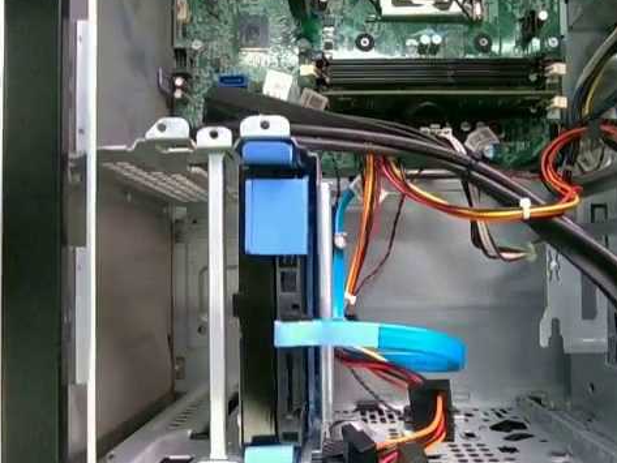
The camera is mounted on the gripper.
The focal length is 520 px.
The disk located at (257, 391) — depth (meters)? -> ~0.180m
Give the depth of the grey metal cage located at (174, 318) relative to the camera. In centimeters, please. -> ~33.2cm
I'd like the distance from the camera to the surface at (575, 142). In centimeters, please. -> ~30.2cm
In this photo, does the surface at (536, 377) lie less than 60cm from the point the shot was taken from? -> yep
